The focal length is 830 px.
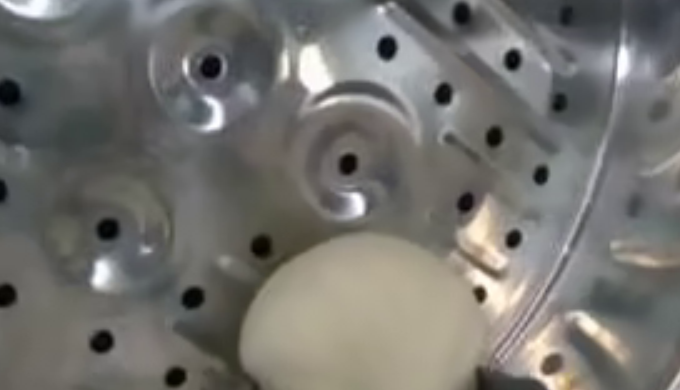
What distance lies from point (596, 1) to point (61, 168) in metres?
0.169

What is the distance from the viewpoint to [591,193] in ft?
0.877

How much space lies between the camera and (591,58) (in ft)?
0.865

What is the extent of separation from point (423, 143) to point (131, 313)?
9.8cm

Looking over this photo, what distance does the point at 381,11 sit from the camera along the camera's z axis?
0.238 m

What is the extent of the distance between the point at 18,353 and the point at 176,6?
0.100 meters

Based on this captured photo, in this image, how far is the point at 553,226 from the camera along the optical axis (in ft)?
0.873

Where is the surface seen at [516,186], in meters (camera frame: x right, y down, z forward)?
(0.056, -0.003, 0.262)

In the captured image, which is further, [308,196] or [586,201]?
[586,201]

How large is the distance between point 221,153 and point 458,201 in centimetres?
7.7

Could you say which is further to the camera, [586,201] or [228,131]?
[586,201]

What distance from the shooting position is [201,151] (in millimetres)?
224

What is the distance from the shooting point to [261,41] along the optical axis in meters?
0.225

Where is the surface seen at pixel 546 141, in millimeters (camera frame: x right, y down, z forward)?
(66, -17, 263)

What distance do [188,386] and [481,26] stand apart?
5.60 inches

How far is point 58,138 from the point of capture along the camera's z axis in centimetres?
21.0

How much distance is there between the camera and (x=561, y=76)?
0.262 metres

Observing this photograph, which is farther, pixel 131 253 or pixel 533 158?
pixel 533 158

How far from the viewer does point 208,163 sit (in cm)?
22.6

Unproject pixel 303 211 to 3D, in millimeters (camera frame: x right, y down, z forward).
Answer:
(-11, 5, 240)
